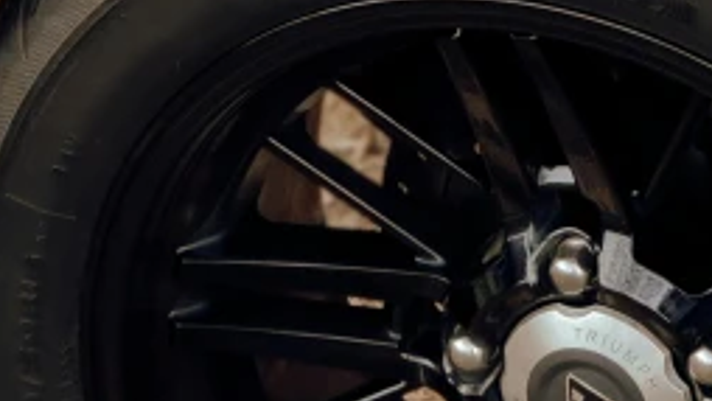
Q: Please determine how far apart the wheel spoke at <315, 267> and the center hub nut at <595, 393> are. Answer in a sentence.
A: From the wheel spoke at <315, 267> to the center hub nut at <595, 393> it is 13 cm.
